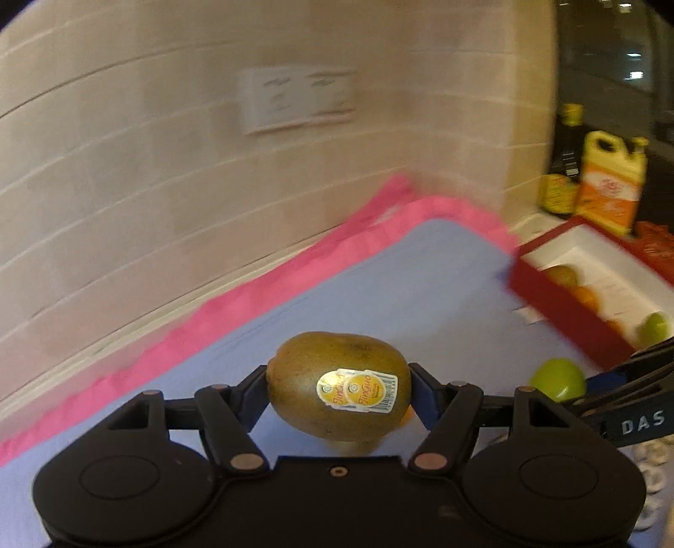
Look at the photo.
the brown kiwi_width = 6 centimetres
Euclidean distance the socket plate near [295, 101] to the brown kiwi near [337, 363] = 37 centimetres
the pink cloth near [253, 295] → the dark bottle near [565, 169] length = 68 centimetres
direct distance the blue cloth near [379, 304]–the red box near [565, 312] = 24 centimetres
